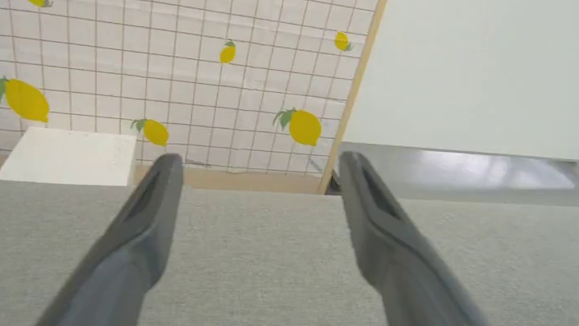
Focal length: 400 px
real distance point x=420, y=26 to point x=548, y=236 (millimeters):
719
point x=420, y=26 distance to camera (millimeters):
1045
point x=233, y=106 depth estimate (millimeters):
855
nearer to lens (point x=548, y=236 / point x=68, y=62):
point x=548, y=236
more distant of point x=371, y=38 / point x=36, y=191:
point x=371, y=38
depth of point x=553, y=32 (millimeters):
1153
